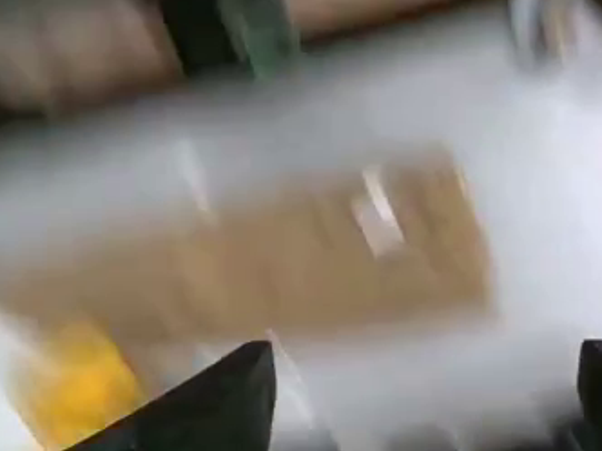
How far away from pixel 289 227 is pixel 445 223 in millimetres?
114

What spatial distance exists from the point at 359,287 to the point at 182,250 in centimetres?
13.7

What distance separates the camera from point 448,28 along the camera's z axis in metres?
0.57

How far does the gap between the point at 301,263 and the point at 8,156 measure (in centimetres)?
31.4

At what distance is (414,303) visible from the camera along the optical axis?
0.39 m

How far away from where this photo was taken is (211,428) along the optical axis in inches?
3.00

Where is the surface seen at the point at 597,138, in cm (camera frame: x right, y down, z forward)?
(23.6, -7.0, 45.0)

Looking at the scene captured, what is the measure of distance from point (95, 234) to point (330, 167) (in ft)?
0.63

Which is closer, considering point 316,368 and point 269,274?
point 316,368

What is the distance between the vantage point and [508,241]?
16.00 inches

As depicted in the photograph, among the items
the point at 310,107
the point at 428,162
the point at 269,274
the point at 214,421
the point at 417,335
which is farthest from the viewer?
the point at 310,107

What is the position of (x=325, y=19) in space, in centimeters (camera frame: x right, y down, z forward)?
(2.7, -20.4, 60.2)

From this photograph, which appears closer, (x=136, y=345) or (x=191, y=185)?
(x=136, y=345)

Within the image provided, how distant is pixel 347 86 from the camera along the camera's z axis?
54.6 cm

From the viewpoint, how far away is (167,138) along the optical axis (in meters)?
0.55

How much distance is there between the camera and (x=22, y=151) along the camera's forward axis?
1.878 feet

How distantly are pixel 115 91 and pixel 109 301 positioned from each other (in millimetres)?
234

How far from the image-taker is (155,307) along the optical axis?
0.42 meters

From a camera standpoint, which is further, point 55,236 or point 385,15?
point 385,15

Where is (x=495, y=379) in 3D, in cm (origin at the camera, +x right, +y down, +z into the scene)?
(12.0, 9.4, 34.6)

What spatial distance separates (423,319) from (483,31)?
0.32 meters

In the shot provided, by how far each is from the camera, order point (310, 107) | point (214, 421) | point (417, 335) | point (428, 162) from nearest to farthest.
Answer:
1. point (214, 421)
2. point (417, 335)
3. point (428, 162)
4. point (310, 107)

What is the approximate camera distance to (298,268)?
0.42 meters
